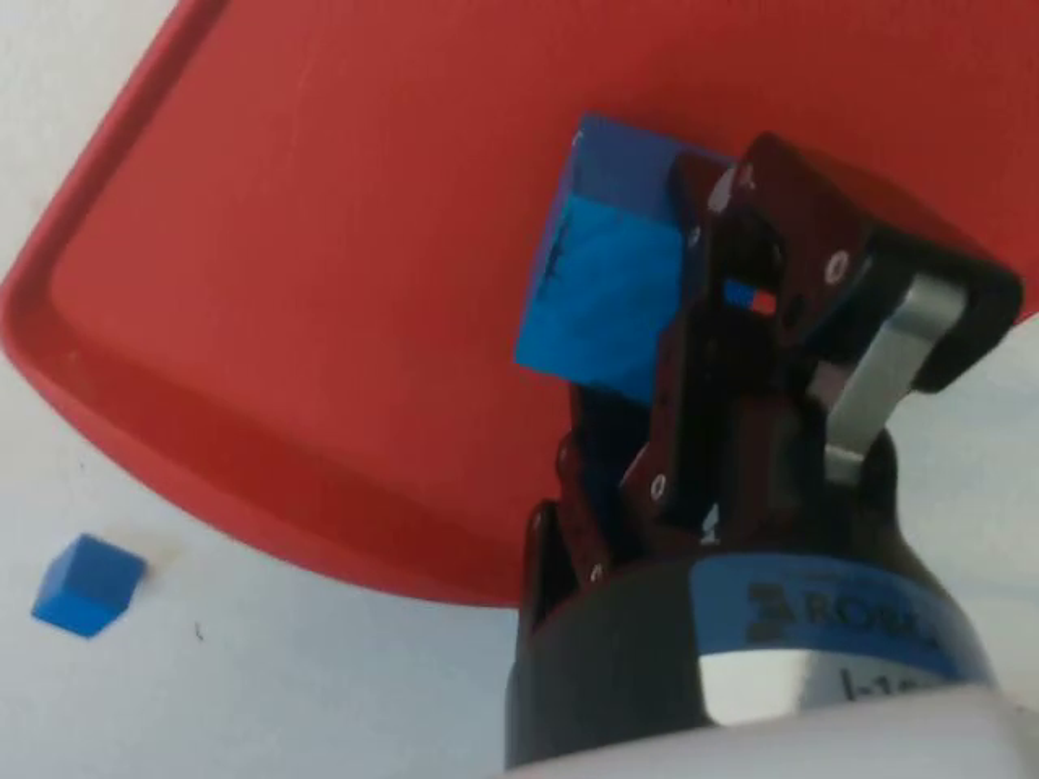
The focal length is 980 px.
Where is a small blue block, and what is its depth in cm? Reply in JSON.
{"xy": [90, 585], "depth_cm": 40.9}
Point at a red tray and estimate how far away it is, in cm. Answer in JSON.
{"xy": [325, 244], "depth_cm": 31.3}
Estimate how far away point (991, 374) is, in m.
0.36
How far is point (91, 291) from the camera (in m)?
0.33
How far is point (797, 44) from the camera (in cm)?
26.9
